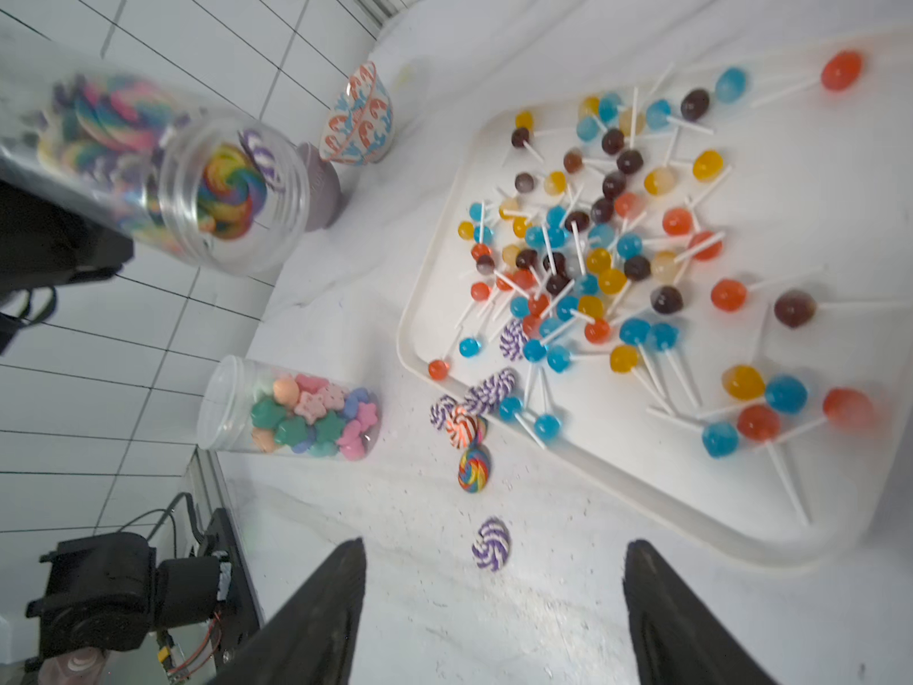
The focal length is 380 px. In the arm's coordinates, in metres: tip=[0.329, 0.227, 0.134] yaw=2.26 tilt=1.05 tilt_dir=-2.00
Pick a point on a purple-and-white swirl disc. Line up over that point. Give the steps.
Purple-and-white swirl disc: at (491, 548)
Where the gripper would land: (647, 547)
Gap right in the picture: about -0.094 m
Gap up in the picture: about -0.003 m
Picture right, in the arm's axes = (cos(yaw), sin(yaw)) = (cos(2.26), sin(2.26)) = (-0.636, 0.772)
Picture up, in the arm's axes = (-sin(yaw), cos(yaw)) = (-0.772, -0.636)
Move = gap right * picture right + gap up * picture up = -0.094 * (-0.636, 0.772) + (-0.003) * (-0.772, -0.636) = (0.062, -0.071) m
Target = tip + move = (0.329, 0.227) + (0.062, -0.071) = (0.391, 0.156) m
Length of the move = sqrt(0.062^2 + (-0.071)^2) = 0.094 m
Already lined up (within 0.02 m)? 0.094 >= 0.02, so no
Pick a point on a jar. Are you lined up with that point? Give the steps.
Jar: at (270, 407)
Where the gripper would land: (647, 547)
Gap right in the picture: about -0.235 m
Gap up in the picture: about 0.082 m
Picture right, in the arm's axes = (cos(yaw), sin(yaw)) = (cos(2.26), sin(2.26)) = (-0.636, 0.772)
Picture up, in the arm's axes = (-sin(yaw), cos(yaw)) = (-0.772, -0.636)
Move = gap right * picture right + gap up * picture up = -0.235 * (-0.636, 0.772) + 0.082 * (-0.772, -0.636) = (0.086, -0.234) m
Target = tip + move = (0.329, 0.227) + (0.086, -0.234) = (0.415, -0.007) m
Length of the move = sqrt(0.086^2 + (-0.234)^2) = 0.249 m
Lined up (within 0.02 m)? 0.249 >= 0.02, so no
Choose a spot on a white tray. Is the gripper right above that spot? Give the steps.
White tray: at (852, 189)
Where the gripper would land: (647, 547)
Gap right in the picture: about 0.112 m
Gap up in the picture: about 0.132 m
Picture right, in the arm's axes = (cos(yaw), sin(yaw)) = (cos(2.26), sin(2.26)) = (-0.636, 0.772)
Picture up, in the arm's axes = (-sin(yaw), cos(yaw)) = (-0.772, -0.636)
Move = gap right * picture right + gap up * picture up = 0.112 * (-0.636, 0.772) + 0.132 * (-0.772, -0.636) = (-0.173, 0.003) m
Target = tip + move = (0.329, 0.227) + (-0.173, 0.003) = (0.156, 0.230) m
Length of the move = sqrt((-0.173)^2 + 0.003^2) = 0.173 m
Lined up (within 0.02 m)? 0.173 >= 0.02, so no
